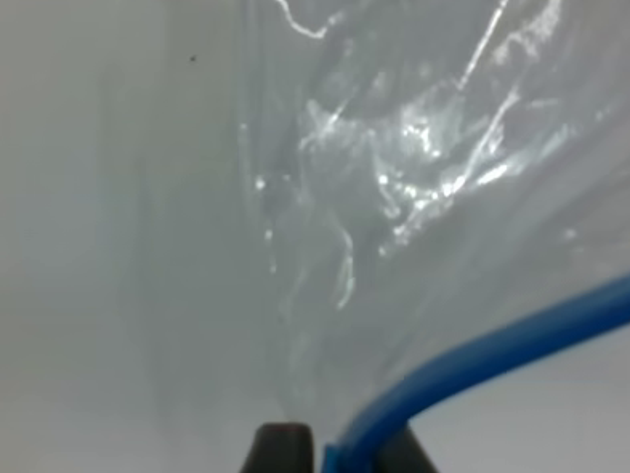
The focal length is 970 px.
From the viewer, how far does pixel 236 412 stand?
0.190 m

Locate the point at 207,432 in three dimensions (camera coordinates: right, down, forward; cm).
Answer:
(-2.1, 3.9, 19.2)

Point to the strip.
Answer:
[560,324]

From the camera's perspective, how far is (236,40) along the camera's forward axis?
0.648 ft

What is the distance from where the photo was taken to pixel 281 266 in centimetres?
18.5

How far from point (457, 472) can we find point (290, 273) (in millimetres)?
47

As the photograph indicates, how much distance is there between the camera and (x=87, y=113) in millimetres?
209

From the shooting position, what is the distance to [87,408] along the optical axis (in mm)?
202

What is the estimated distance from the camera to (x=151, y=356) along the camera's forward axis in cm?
19.8

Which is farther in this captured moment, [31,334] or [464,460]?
[31,334]

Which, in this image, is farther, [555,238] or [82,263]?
[82,263]

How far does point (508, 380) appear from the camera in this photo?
0.171m

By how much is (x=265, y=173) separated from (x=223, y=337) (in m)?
0.033

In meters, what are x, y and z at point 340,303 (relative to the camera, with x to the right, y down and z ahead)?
(0.005, 0.012, 0.179)

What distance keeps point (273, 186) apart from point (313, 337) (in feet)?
0.100

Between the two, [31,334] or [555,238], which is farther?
[31,334]

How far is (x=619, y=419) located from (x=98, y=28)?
0.432 feet

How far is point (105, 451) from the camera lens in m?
0.200
